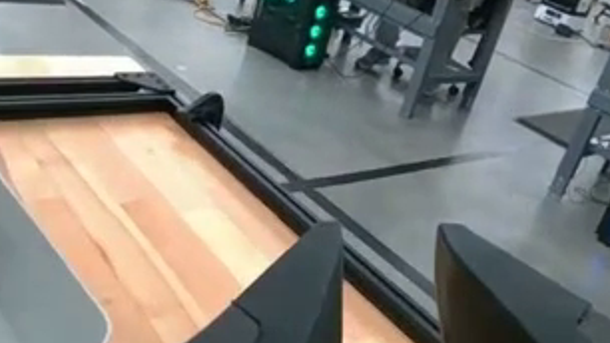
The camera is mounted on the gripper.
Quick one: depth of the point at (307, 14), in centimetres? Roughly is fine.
436 centimetres.
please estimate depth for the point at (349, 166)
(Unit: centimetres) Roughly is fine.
326 centimetres.
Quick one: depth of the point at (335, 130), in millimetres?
3644 millimetres.
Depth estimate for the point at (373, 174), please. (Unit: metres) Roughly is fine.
3.23 metres.
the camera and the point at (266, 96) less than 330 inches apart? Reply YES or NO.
YES.
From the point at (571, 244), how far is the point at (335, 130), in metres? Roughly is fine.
1.38 metres.
